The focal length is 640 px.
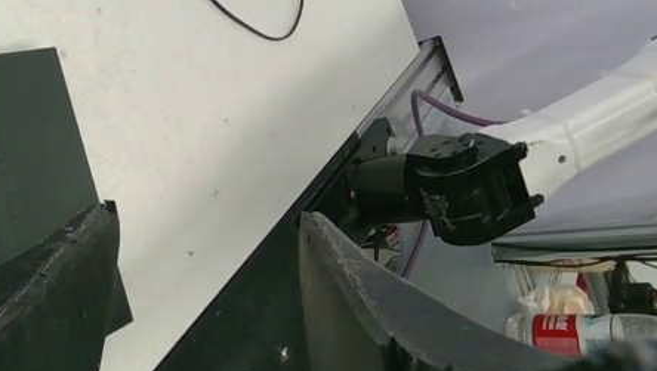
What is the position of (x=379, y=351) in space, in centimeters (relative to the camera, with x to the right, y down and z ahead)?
(0.5, 1.8, 7.3)

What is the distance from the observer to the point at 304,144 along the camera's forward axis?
1.833ft

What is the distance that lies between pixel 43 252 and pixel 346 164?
0.499 m

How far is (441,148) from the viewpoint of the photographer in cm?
53.9

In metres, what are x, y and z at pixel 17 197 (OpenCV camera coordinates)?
(-0.153, 0.006, 0.297)

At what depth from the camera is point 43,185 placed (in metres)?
0.311

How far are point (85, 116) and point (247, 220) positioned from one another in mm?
159

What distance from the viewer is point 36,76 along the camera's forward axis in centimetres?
31.3

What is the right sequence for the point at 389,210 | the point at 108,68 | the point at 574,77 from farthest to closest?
the point at 574,77
the point at 389,210
the point at 108,68

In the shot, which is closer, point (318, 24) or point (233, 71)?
point (233, 71)

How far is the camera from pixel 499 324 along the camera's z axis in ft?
2.903

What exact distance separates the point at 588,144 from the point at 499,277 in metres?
0.386

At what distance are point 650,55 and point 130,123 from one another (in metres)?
0.437

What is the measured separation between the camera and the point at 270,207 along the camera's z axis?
50.8 centimetres

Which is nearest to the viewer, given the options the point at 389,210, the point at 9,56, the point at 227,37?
the point at 9,56

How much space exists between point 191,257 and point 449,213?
0.698 ft

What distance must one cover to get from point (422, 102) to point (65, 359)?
701 mm

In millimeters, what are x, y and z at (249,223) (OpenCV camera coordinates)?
(-61, 29, 484)

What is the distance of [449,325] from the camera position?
8.5 cm

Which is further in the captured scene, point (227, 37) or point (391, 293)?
point (227, 37)

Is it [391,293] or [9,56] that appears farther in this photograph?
[9,56]

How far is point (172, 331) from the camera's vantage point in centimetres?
40.7

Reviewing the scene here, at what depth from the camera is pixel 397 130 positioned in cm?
70.7
